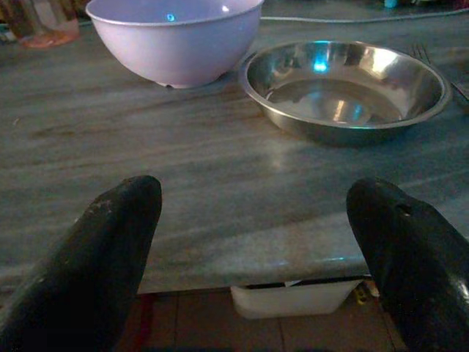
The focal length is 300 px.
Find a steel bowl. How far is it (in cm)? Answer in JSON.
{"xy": [344, 87], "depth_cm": 23.9}
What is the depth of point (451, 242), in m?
0.062
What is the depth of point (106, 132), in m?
0.215
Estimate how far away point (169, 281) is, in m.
0.133
